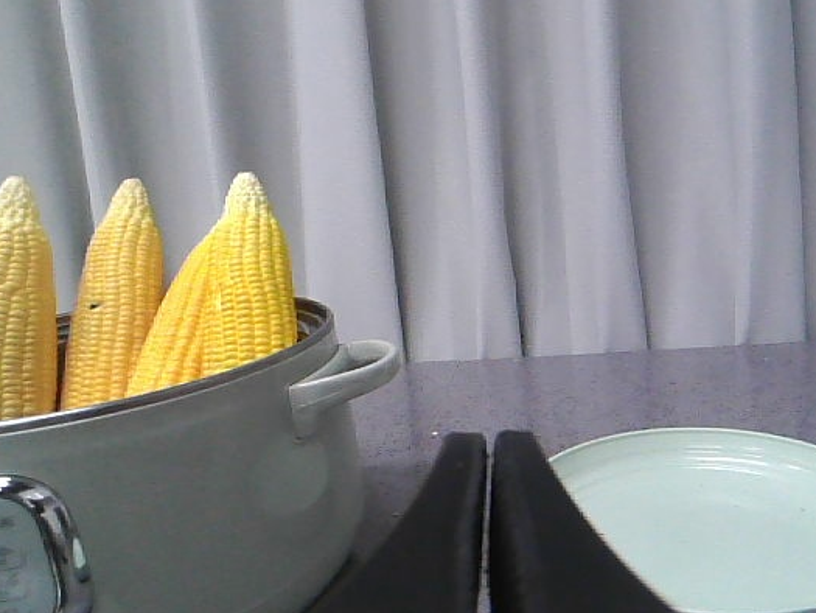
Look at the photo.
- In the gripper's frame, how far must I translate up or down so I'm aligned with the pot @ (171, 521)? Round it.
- down 12 centimetres
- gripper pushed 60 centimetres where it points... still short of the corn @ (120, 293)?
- no
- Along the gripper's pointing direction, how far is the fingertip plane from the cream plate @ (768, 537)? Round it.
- about 22 centimetres
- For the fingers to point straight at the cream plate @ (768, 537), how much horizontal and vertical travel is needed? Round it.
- right 15 centimetres, down 19 centimetres
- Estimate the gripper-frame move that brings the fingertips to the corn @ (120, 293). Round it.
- left 21 centimetres, down 9 centimetres, forward 31 centimetres
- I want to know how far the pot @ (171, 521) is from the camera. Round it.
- about 30 centimetres
